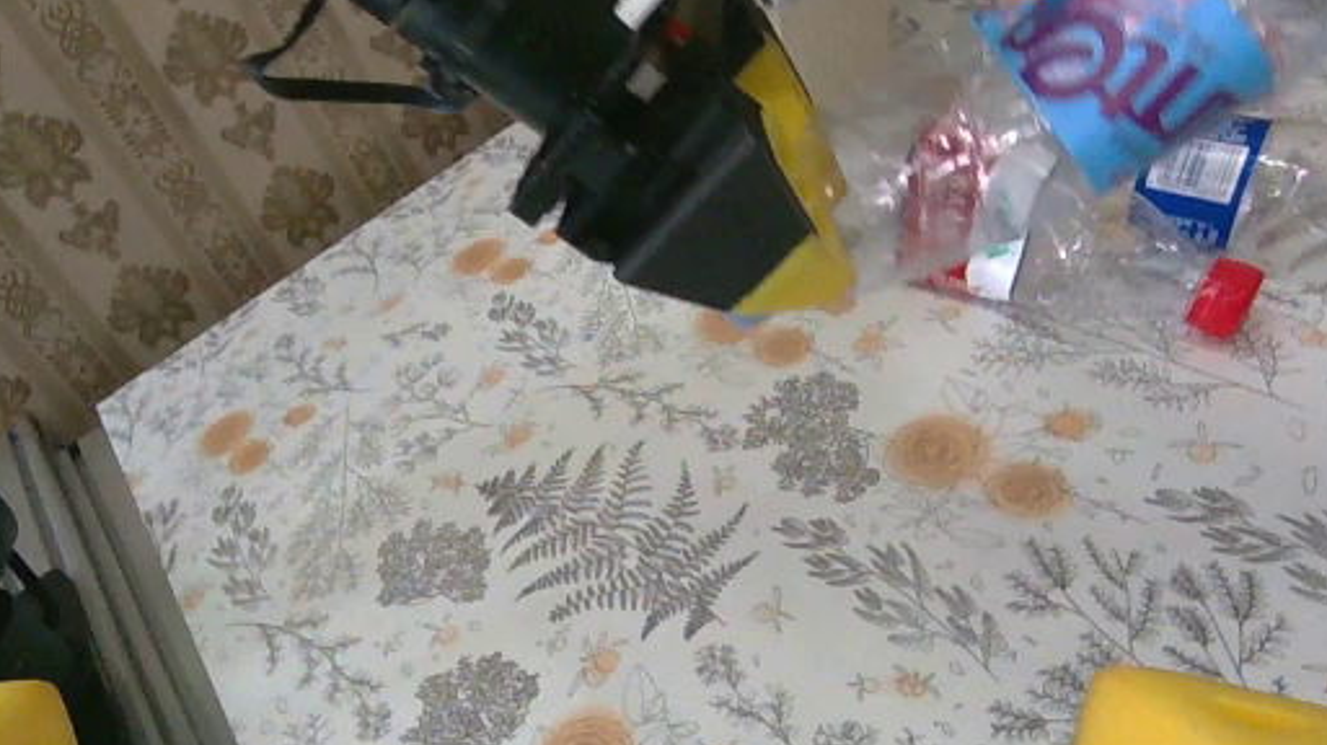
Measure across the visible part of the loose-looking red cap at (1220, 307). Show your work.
Real size ≈ 3.2 cm
Opposite edges: (1208, 335), (1241, 262)
Size in pixels = sqrt((1241 - 1208)^2 + (335 - 262)^2) = 80 px
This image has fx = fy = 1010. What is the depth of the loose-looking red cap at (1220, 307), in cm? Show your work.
Distance = focal length * real size / size in pixels = 1010 * 3.2 / 80 = 40.4 cm
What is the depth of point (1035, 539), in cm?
38.3
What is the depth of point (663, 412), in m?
0.513
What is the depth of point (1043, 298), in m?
0.472
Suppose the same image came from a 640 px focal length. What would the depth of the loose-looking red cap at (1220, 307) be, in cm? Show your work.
Distance = focal length * real size / size in pixels = 640 * 3.2 / 80 = 25.6 cm
